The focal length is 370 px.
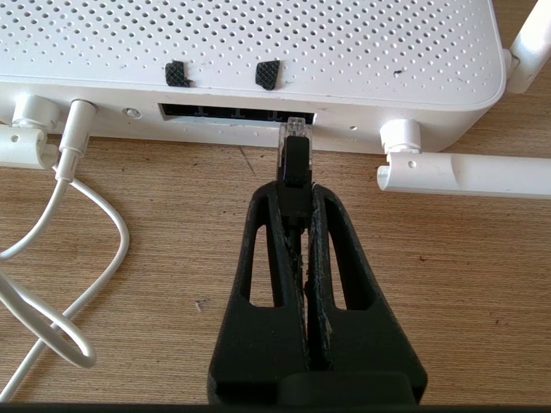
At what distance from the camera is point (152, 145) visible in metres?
0.154

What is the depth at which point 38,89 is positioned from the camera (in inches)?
4.90

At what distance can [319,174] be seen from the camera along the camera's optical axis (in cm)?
15.6

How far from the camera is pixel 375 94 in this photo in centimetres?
12.8

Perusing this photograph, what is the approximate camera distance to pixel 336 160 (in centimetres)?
15.8

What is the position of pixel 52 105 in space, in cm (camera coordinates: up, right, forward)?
(3.7, -8.0, 13.1)

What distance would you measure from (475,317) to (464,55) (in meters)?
0.094

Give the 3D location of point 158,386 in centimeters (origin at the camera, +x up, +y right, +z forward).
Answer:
(-6.1, -3.9, 12.3)

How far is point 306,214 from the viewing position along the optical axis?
114 mm

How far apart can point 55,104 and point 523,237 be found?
0.609 ft

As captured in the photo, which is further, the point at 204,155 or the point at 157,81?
the point at 204,155

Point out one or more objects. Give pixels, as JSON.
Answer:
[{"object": "ethernet cable", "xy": [293, 158]}]

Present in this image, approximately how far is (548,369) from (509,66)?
11.3 cm

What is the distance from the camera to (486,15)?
0.140m

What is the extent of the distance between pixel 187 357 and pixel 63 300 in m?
0.049

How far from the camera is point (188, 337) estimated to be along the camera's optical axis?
0.129m
